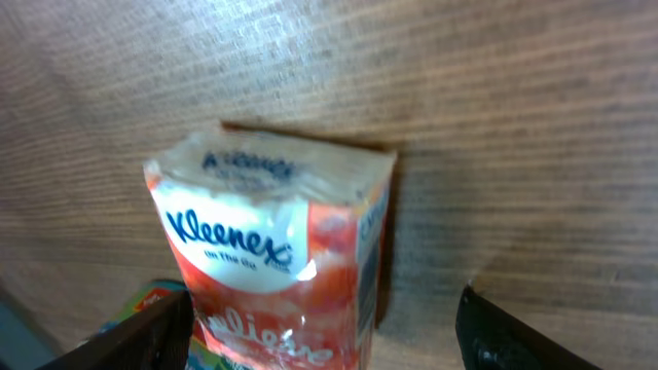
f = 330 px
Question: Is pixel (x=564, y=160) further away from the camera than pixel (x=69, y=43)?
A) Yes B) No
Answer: B

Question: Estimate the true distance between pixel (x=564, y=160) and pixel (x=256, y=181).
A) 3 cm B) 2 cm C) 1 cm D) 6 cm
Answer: D

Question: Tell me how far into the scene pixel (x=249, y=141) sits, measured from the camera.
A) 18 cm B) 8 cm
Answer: B

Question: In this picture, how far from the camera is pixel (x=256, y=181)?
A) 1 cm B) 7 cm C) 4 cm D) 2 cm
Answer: B

